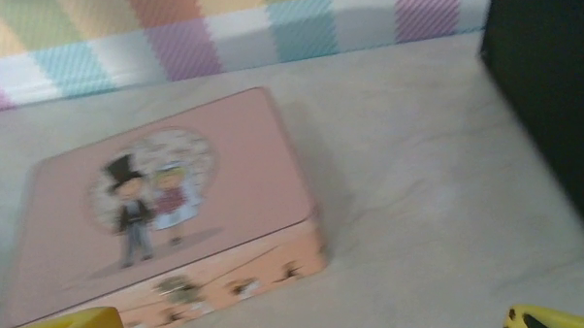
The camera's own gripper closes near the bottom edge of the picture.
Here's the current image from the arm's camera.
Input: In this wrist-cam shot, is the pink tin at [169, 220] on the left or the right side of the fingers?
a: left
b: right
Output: a
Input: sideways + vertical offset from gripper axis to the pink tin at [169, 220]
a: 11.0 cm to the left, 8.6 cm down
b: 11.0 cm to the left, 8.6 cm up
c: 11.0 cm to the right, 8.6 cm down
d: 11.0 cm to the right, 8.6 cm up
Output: a
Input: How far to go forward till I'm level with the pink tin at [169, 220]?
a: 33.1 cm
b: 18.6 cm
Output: b
